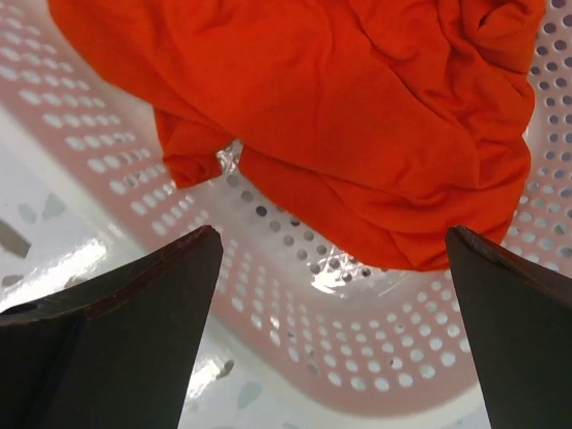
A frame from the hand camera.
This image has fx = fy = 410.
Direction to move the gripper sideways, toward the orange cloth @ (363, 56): right.
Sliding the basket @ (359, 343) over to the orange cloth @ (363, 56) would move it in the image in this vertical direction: up.
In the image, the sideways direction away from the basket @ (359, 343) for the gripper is left.
